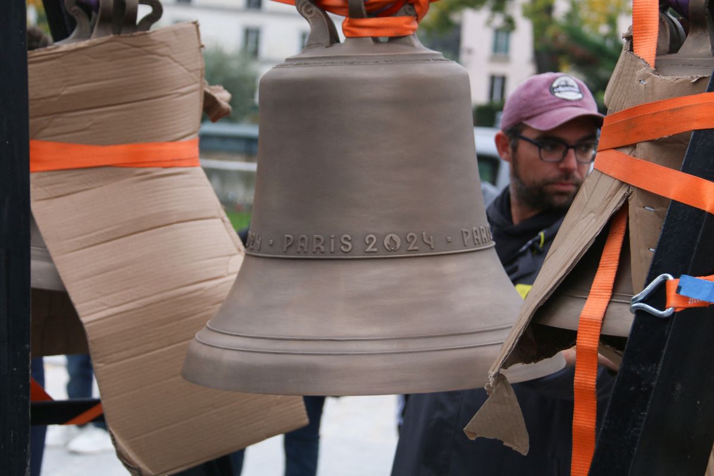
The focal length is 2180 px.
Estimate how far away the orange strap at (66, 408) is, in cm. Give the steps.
Opposite edges: (30, 401), (100, 401)
Actual size ≈ 13.6 cm
Size in pixels = 100 - 30 = 70 px
Distance from the camera = focal length × actual size / size in pixels = 2180 × 13.6 / 70 = 423.5 cm
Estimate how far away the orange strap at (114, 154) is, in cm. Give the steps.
Opposite edges: (29, 156), (199, 153)
Actual size ≈ 30.9 cm
Size in pixels = √((199 - 29)² + (156 - 153)²) = 170 px
Distance from the camera = focal length × actual size / size in pixels = 2180 × 30.9 / 170 = 396.2 cm
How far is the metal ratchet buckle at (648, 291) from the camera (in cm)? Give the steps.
Opposite edges: (629, 309), (673, 309)
Actual size ≈ 6.4 cm
Size in pixels = 673 - 629 = 44 px
Distance from the camera = focal length × actual size / size in pixels = 2180 × 6.4 / 44 = 317.1 cm
